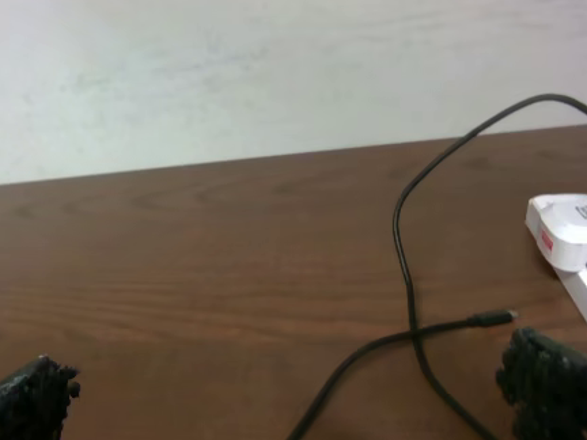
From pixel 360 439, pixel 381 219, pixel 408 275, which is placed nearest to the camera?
pixel 360 439

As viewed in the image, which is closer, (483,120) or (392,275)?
(392,275)

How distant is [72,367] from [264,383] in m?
0.155

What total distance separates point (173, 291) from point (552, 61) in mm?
488

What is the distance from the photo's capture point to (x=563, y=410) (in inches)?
3.11

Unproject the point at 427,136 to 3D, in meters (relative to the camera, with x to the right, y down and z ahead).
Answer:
(0.172, -0.108, 0.581)

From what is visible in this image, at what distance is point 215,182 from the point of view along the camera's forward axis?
571 millimetres

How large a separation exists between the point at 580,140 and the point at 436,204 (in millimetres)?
209

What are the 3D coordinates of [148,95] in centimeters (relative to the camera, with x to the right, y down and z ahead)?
(-20.3, -17.4, 60.5)

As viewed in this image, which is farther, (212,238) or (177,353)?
(212,238)

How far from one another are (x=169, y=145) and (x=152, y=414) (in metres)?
0.439

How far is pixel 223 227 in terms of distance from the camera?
0.474 metres

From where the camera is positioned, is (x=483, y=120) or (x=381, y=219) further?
(x=483, y=120)

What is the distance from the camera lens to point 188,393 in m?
0.295

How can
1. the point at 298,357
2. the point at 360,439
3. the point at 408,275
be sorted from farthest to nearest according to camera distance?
1. the point at 408,275
2. the point at 298,357
3. the point at 360,439

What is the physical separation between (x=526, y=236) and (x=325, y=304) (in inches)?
7.27

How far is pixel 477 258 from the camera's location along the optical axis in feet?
1.221

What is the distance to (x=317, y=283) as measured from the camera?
0.375m

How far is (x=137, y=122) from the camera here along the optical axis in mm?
630

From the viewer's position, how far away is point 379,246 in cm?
40.6

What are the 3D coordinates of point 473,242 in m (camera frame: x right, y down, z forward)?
(0.155, 0.019, 0.391)

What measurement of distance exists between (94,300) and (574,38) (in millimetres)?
576

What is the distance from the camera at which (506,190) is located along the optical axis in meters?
0.453
